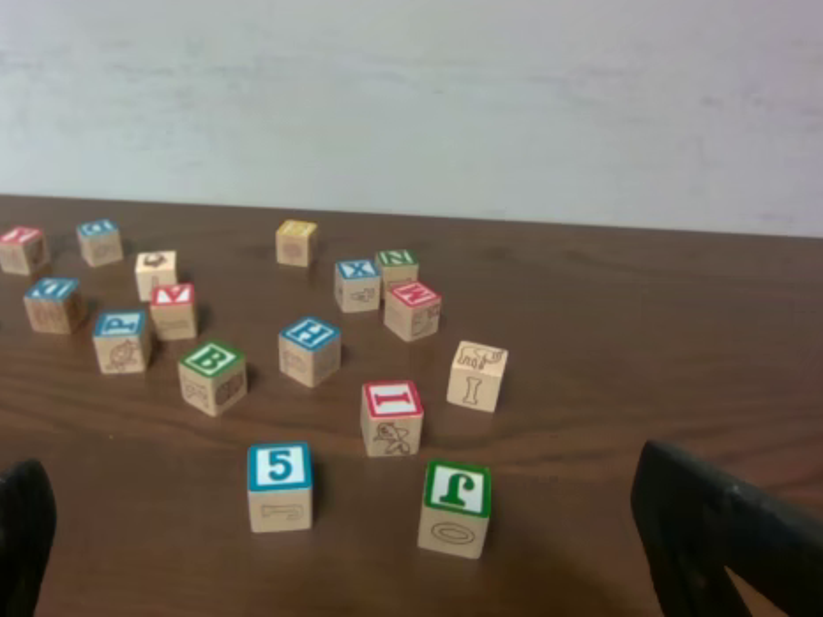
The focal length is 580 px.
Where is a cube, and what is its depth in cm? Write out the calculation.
Location: (309, 336)
Opposite edges: (309, 317), (309, 386)
Size in the image = 386 − 317 = 69 px
Physical size ≈ 4.5 cm
Depth = focal length × physical size / size in the image = 580 × 4.5 / 69 = 37.8 cm
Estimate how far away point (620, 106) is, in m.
0.533
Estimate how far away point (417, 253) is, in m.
0.536
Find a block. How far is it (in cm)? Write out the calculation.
Location: (278, 464)
Opposite edges: (279, 444), (279, 531)
Size in the image = 531 − 444 = 87 px
Physical size ≈ 4.1 cm
Depth = focal length × physical size / size in the image = 580 × 4.1 / 87 = 27.3 cm
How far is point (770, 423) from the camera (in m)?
0.349
